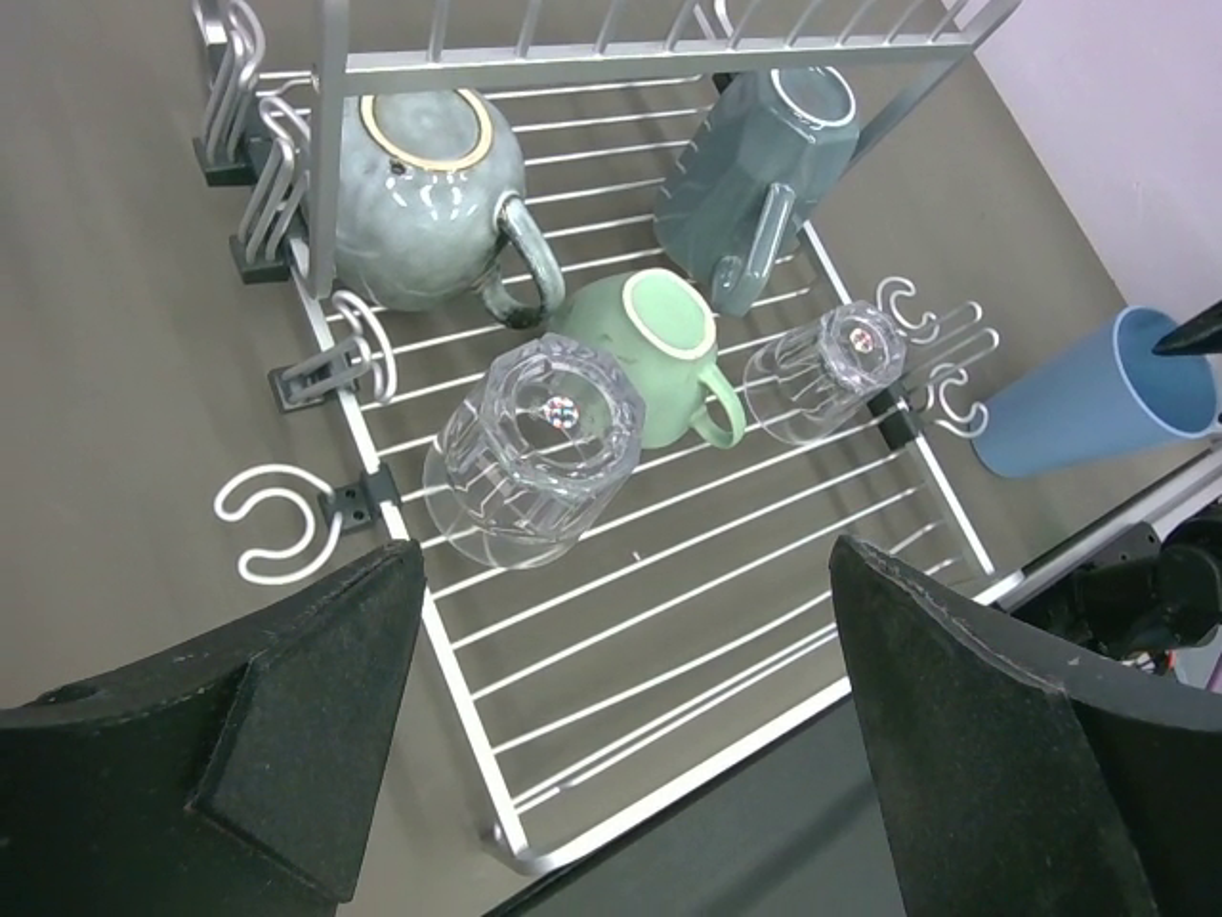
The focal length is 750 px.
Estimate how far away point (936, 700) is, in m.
0.099
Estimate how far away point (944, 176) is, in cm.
63.6
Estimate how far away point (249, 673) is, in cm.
8.3
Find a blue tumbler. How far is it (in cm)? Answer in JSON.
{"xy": [1104, 400], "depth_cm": 44.0}
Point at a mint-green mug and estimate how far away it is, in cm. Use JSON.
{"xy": [646, 316], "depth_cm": 34.6}
